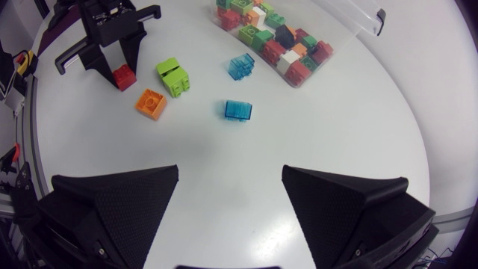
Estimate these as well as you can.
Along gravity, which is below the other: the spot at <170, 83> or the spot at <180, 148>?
the spot at <180, 148>
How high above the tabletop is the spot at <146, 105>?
approximately 0.019 meters
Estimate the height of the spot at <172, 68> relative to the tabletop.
approximately 0.030 meters
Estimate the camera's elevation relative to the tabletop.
approximately 0.213 meters
